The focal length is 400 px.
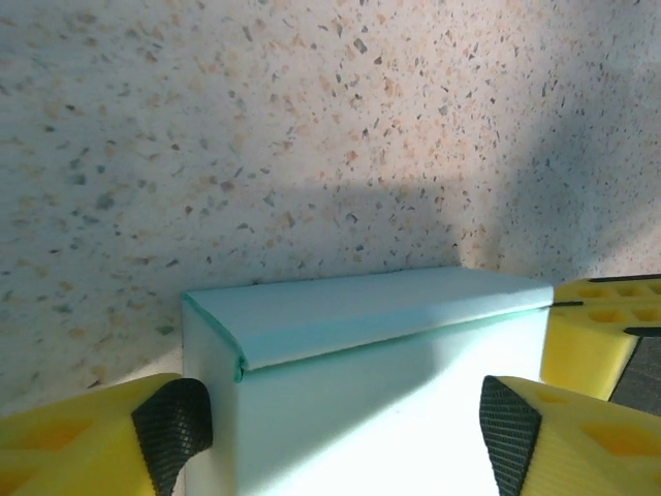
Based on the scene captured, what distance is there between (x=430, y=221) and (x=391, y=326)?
69 mm

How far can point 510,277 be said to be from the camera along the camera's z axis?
0.133 m

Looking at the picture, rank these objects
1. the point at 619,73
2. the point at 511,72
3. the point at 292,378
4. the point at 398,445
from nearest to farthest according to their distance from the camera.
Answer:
1. the point at 292,378
2. the point at 398,445
3. the point at 511,72
4. the point at 619,73

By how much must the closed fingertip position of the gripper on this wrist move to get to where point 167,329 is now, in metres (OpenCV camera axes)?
(-0.044, -0.013, 0.011)

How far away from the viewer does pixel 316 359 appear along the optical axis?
0.080 meters

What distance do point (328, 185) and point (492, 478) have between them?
106mm

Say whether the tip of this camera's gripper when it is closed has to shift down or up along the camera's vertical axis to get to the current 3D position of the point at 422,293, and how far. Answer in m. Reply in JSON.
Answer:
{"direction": "up", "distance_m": 0.022}

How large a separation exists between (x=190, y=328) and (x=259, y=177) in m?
0.044

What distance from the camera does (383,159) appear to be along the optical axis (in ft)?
0.434

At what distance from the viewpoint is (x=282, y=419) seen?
7.9 cm

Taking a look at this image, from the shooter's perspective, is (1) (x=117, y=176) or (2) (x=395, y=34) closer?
(1) (x=117, y=176)

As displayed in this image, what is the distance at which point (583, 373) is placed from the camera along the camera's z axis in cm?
12.9

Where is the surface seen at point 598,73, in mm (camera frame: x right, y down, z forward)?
(129, -84, 192)

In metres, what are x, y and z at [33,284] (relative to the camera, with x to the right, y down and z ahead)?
(-0.065, 0.008, 0.087)

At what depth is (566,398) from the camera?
0.249ft

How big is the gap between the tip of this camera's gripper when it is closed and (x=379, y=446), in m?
0.017

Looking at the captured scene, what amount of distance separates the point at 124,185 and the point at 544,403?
100mm

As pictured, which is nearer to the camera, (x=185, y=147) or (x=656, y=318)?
(x=185, y=147)

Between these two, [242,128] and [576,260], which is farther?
[576,260]

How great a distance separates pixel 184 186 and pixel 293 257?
3.7 centimetres

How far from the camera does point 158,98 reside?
0.094 metres

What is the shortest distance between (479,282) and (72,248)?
0.111 meters

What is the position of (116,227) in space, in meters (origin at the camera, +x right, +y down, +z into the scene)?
(-0.050, -0.005, 0.094)

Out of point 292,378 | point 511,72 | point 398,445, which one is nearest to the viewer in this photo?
point 292,378

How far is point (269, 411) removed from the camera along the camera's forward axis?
7.7cm

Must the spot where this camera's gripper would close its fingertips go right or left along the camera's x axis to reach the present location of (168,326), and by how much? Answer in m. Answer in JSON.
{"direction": "left", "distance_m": 0.043}

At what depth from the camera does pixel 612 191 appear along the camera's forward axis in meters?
0.220
